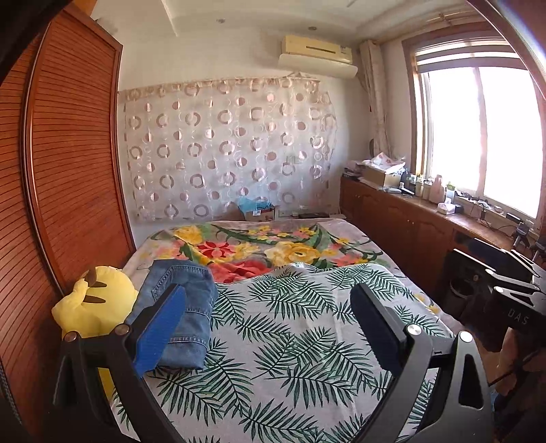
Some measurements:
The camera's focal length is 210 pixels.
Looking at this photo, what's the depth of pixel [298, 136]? I'd say 6.4 feet.
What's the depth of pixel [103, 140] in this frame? Looks like 2.6 feet.
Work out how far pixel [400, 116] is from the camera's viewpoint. It's about 5.2 feet away.
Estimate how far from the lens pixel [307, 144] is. 6.6 feet.
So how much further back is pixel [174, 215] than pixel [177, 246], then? The gap is 2.9 feet.
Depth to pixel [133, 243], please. I'd say 3.8 feet.
